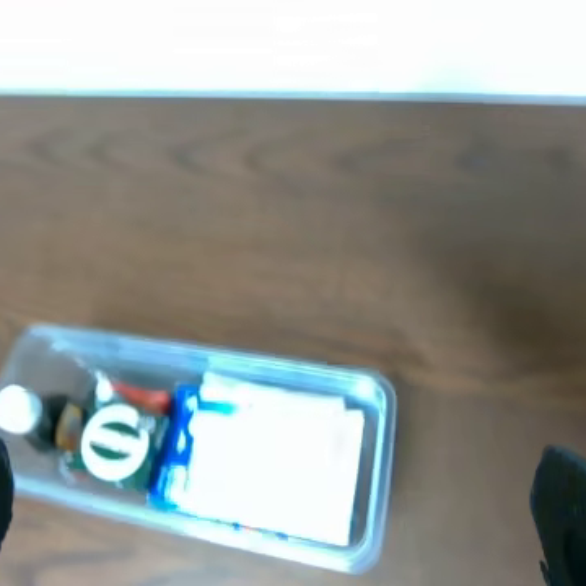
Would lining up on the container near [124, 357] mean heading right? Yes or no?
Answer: no
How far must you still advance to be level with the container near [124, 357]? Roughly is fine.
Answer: 33 cm
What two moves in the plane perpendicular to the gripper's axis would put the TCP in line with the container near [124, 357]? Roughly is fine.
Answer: left by 13 cm, then down by 18 cm
